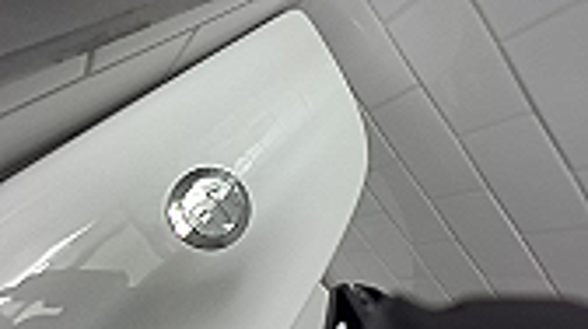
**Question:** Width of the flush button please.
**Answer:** 5.9 centimetres

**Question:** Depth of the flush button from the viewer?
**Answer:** 22.1 centimetres

